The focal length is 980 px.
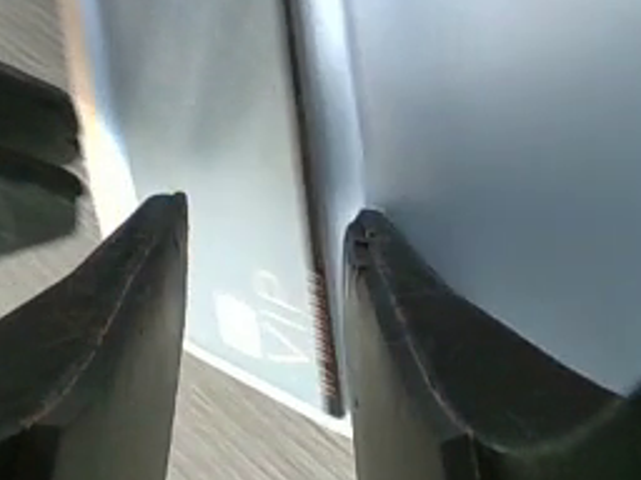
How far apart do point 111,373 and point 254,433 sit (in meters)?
0.137

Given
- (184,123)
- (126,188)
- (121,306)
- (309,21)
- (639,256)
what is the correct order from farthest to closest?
(126,188) → (184,123) → (309,21) → (639,256) → (121,306)

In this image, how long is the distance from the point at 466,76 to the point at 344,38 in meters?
0.021

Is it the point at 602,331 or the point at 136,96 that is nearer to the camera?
the point at 602,331

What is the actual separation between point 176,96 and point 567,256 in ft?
0.254

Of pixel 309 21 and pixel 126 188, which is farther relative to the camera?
pixel 126 188

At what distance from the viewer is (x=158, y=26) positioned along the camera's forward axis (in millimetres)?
170

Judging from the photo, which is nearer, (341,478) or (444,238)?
(444,238)

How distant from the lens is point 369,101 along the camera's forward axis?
0.143 metres

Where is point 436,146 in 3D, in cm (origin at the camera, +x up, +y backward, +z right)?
(1.3, -13.8, 1.6)

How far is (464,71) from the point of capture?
0.424 feet

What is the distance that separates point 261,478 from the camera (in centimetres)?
22.5

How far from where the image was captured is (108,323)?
0.314 feet

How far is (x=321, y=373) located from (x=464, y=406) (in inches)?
4.04

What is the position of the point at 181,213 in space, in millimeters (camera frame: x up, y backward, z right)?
(4, -141, -20)

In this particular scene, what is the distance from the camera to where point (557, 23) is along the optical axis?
0.118m

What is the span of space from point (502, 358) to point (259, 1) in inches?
3.16

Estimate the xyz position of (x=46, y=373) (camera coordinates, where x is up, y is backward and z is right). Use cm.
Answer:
(-1.1, -8.3, -2.3)

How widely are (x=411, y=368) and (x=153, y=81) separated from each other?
10.7 cm

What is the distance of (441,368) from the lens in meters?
0.086

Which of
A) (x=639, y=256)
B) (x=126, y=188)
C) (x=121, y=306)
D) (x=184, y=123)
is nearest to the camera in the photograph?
(x=121, y=306)

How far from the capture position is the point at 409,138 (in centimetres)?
14.1

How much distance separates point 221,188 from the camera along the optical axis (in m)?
0.175
